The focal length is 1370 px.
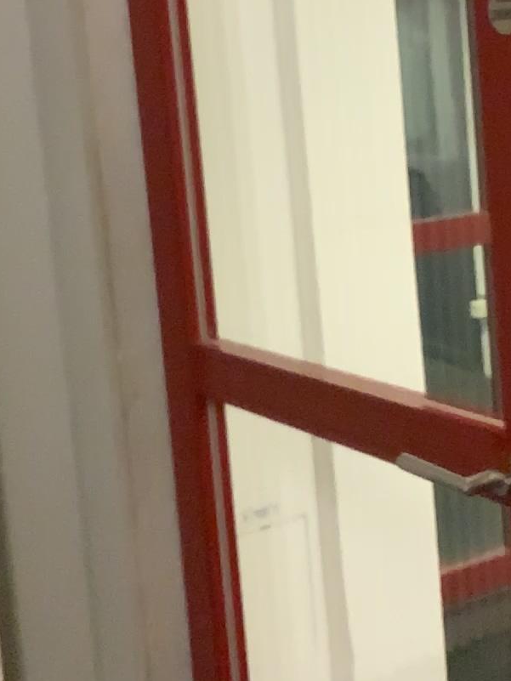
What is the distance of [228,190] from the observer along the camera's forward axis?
8.93 feet

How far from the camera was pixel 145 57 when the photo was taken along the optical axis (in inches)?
89.7

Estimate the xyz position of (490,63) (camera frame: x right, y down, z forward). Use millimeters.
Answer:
(259, -306, 1483)

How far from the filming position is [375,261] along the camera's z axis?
284 cm

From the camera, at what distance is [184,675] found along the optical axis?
8.50 ft

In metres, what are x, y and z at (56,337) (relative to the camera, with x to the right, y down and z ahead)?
(-0.39, -0.01, 2.77)

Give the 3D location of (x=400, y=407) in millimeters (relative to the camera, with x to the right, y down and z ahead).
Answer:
(188, 86, 1773)

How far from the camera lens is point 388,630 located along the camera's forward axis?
2968 mm

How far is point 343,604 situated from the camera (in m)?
2.92

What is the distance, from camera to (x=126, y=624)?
281cm

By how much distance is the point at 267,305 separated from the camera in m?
2.79

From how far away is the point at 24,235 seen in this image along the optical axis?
8.98ft
